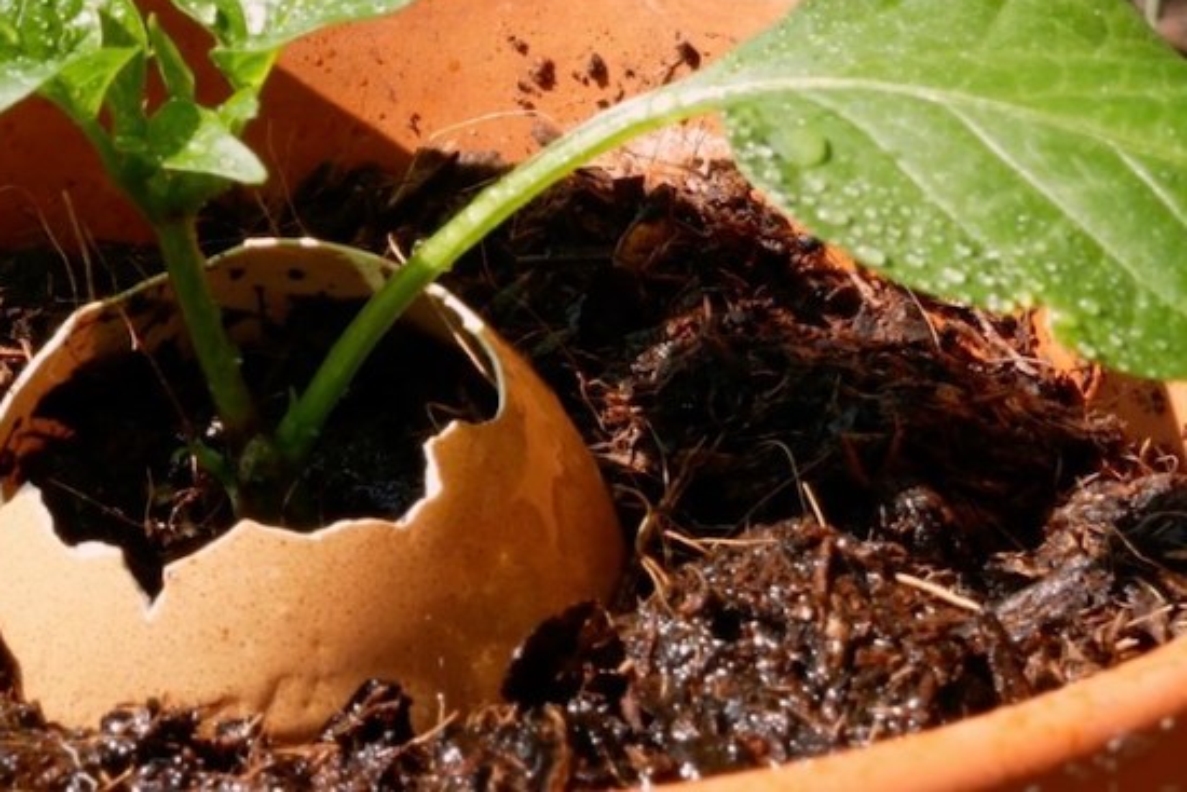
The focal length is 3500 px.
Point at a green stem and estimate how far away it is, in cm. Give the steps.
Pixel: (473, 234)
Edge pixels: (275, 432), (706, 74)
Apparent size = sqrt((706 - 275)^2 + (432 - 74)^2) = 560 px
Real size ≈ 3.9 cm
Depth = focal length * real size / apparent size = 3500 * 3.9 / 560 = 24.4 cm
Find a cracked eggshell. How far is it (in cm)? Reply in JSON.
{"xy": [303, 583], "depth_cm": 23.9}
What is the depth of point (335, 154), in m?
0.312
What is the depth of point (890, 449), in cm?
26.4
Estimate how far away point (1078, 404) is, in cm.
27.3
